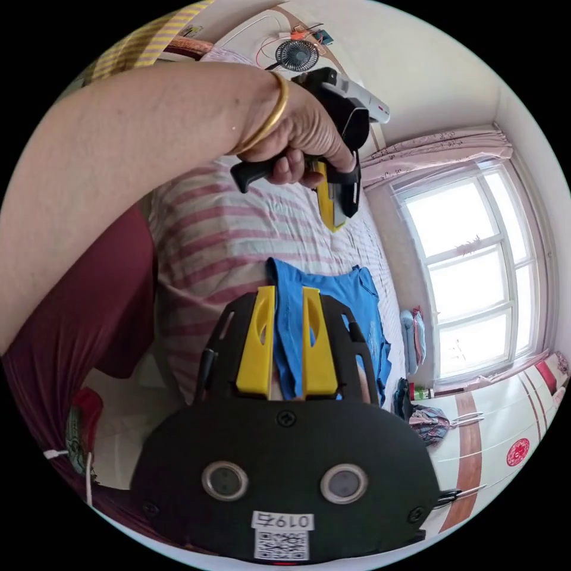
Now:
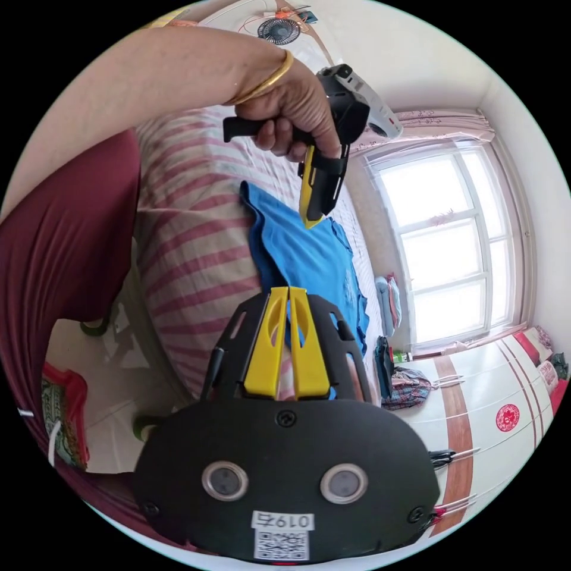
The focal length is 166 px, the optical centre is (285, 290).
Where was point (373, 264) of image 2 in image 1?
[399, 298]
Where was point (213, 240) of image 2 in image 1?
hidden
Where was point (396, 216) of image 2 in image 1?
[423, 246]
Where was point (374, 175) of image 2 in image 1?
[400, 204]
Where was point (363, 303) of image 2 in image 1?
[386, 349]
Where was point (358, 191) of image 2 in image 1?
[384, 221]
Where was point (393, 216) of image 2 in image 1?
[419, 247]
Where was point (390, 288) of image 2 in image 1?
[415, 323]
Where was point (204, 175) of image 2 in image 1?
[221, 259]
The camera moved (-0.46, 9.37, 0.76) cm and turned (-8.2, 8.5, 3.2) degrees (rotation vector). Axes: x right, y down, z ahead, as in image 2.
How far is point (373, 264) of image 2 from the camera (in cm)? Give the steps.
In image 1: (399, 298)
Lens distortion: too large to triangulate
Depth ≈ 232.4 cm
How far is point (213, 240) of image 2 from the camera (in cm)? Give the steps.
In image 1: hidden, so can't triangulate
Depth ≈ 18.6 cm
